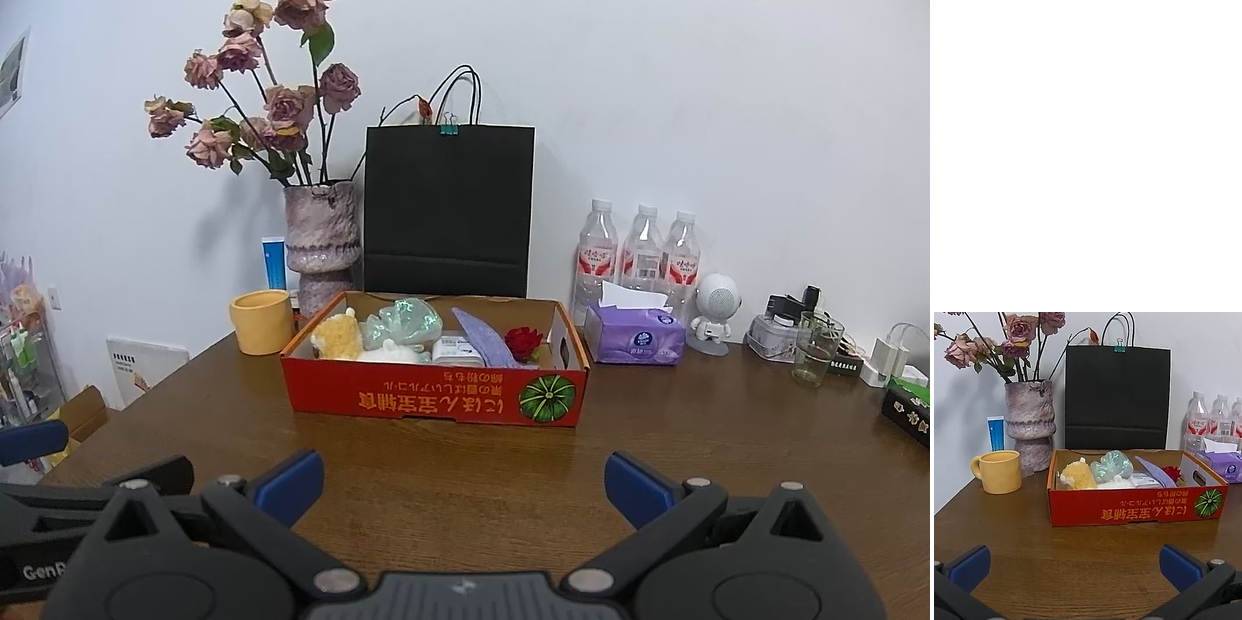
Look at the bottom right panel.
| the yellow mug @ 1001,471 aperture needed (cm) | 9.7 |
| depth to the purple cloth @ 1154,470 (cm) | 53.9 |
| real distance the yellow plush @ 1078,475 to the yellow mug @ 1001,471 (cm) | 19.4 |
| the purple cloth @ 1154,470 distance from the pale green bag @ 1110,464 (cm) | 10.7 |
